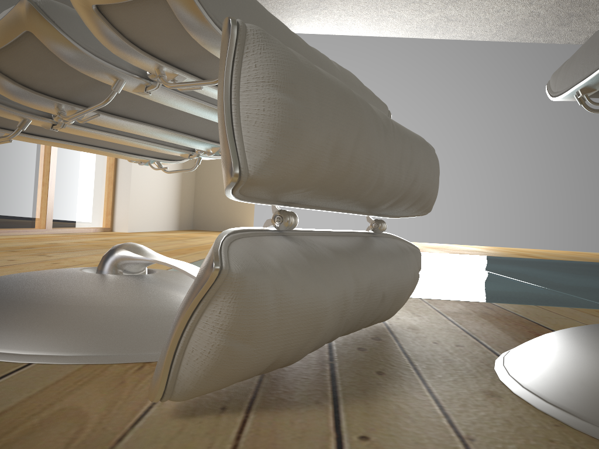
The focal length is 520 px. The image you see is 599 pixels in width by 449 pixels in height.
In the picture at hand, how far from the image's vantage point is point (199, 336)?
0.38m

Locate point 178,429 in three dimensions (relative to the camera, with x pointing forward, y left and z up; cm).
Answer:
(37, 9, -16)

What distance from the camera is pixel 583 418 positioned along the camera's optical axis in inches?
16.7

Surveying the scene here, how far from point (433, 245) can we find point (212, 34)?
5.18m

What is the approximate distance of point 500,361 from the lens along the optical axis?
1.99 ft

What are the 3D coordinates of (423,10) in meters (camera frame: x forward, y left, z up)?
(5.44, -1.30, 2.08)

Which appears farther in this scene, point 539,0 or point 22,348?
point 539,0

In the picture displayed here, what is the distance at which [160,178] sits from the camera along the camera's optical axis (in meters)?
4.93

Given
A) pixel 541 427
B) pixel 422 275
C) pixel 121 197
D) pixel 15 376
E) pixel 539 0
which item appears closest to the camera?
pixel 541 427

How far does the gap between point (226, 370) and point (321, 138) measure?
0.63 feet

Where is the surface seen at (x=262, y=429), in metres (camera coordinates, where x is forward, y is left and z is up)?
(0.38, 0.03, -0.16)

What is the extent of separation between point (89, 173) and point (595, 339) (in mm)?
3721

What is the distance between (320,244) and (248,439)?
0.77 feet

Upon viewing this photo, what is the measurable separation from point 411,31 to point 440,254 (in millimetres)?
3539

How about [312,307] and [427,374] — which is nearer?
[312,307]

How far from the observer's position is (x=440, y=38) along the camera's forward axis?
6188mm

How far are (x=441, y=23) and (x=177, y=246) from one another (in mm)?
4423

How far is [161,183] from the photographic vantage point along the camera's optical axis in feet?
16.3

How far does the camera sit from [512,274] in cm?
201

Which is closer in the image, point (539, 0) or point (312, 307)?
point (312, 307)

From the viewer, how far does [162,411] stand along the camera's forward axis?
407 millimetres

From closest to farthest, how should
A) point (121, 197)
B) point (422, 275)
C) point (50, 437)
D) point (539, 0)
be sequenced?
1. point (50, 437)
2. point (422, 275)
3. point (121, 197)
4. point (539, 0)

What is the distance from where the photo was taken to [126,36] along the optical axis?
487mm
